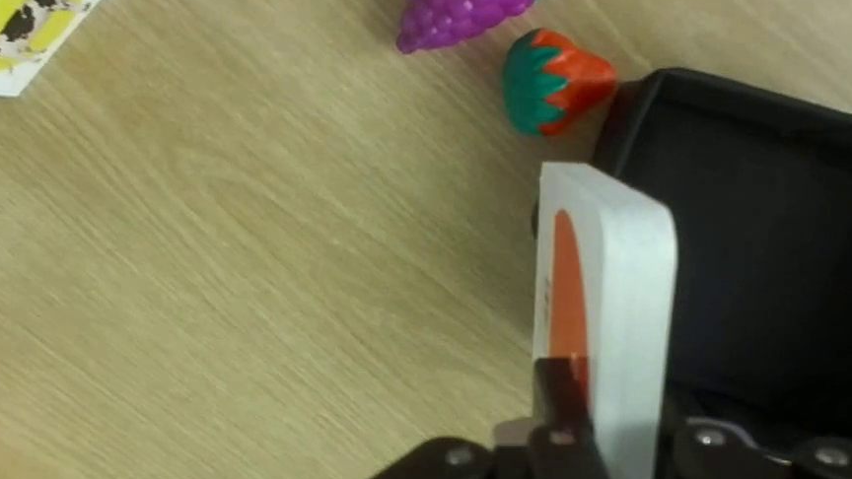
Prompt: Of the two sideways gaps around the strawberry toy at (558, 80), is the gap to the left border the larger one?
Response: yes

Prompt: Which side of centre, right or left, is the only one the strawberry toy is absent from?
Response: left

